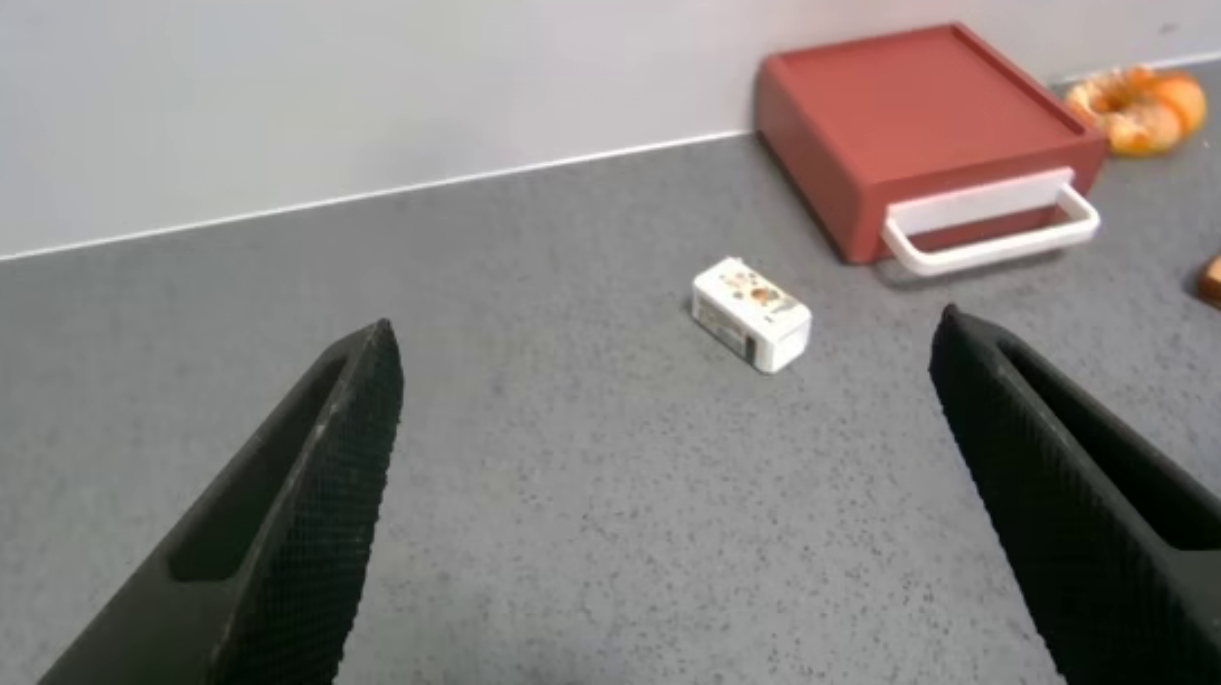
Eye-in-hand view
Prompt: Give me a length estimate for the white handle at (x=1024, y=193).
Response: around 0.156 metres

